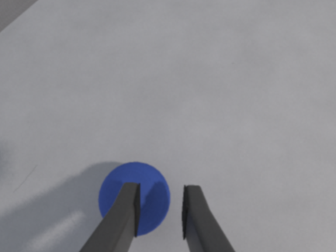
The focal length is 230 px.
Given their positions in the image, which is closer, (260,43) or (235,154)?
(235,154)

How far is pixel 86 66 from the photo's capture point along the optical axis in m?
0.22

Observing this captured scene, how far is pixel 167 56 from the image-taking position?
0.21 meters

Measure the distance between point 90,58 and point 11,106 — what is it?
0.08 m

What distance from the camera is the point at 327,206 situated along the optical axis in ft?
0.49

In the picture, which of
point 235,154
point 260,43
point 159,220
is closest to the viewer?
point 159,220

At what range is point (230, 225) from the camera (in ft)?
0.49

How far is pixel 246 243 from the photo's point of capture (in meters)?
0.14

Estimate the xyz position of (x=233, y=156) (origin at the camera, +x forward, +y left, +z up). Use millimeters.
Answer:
(168, -46, -22)

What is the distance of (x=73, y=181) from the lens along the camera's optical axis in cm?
17.2

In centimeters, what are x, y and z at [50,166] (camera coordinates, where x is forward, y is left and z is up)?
(17.8, 9.1, -3.1)

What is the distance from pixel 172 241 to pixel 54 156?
11.0 centimetres

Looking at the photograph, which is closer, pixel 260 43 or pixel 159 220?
pixel 159 220

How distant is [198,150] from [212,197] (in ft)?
0.11

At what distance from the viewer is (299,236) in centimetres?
14.4

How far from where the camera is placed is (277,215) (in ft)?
0.49

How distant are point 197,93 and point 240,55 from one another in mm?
53
